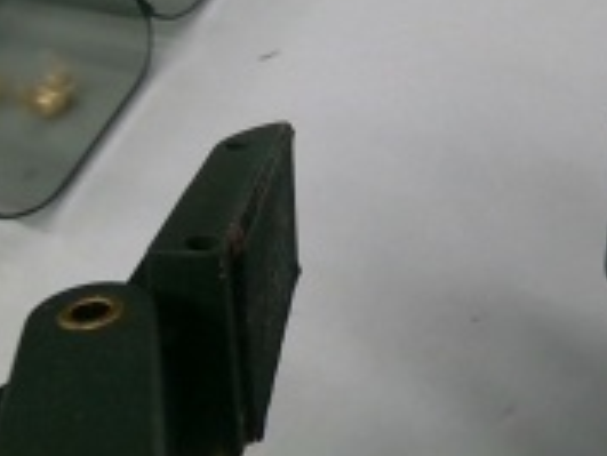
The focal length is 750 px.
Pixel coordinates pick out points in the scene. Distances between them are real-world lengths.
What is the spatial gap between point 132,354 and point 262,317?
0.063 ft

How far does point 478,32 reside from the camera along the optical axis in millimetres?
159

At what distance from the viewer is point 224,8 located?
192 mm

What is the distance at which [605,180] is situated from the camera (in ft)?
0.43

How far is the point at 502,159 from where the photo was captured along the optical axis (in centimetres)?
14.1

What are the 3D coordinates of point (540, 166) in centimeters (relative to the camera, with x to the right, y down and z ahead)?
(4.5, -1.2, 13.8)

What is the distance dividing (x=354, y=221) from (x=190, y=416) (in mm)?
75

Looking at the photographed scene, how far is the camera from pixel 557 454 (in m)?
0.11

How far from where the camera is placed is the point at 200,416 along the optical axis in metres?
0.08

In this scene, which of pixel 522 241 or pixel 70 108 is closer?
pixel 522 241

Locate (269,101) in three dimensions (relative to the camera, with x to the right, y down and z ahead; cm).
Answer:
(-0.7, -2.9, 17.1)

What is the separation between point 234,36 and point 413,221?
0.07 meters

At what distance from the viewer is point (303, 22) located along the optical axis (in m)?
0.18

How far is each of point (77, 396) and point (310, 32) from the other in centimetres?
13.2

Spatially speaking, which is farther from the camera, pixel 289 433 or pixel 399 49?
pixel 399 49

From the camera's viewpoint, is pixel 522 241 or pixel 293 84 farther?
pixel 293 84

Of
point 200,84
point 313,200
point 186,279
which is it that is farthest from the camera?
point 200,84

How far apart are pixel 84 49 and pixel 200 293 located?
11.2 cm

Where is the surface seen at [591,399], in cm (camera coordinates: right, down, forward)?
(4.5, 2.7, 11.5)

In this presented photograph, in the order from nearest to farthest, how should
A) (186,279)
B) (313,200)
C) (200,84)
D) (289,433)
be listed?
(186,279) < (289,433) < (313,200) < (200,84)

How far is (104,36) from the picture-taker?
0.17m

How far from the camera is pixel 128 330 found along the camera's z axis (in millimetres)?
69
